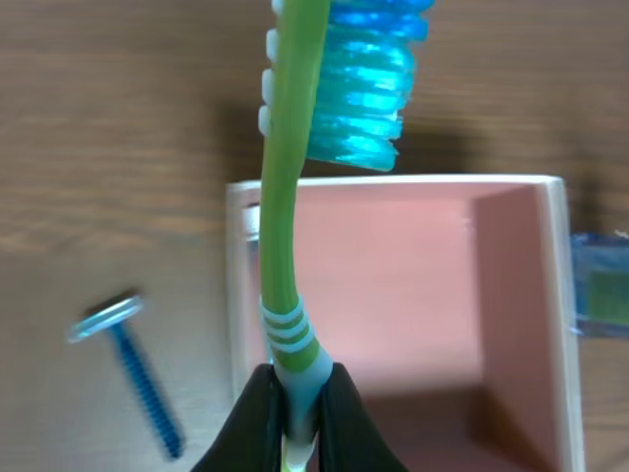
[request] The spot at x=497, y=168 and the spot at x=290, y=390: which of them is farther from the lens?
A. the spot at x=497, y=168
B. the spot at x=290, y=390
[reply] A
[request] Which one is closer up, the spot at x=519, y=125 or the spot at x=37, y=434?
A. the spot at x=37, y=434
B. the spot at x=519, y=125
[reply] A
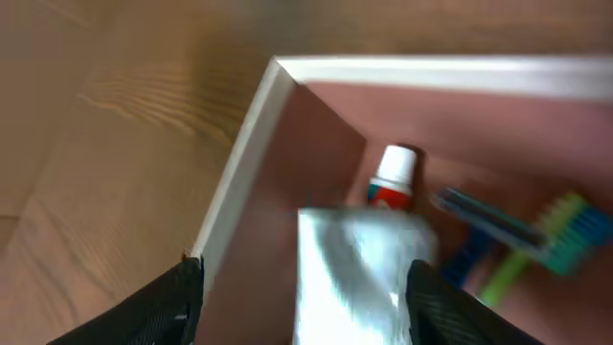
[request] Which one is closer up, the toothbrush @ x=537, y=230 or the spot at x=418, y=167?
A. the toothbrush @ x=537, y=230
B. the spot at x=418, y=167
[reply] A
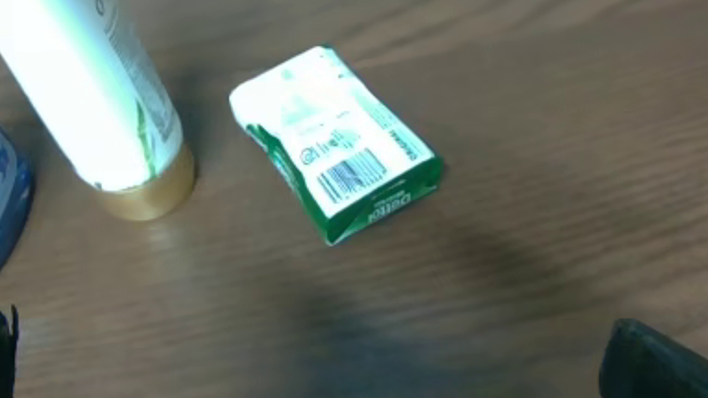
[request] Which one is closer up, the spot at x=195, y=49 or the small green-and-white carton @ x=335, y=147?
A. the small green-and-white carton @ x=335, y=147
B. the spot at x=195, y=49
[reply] A
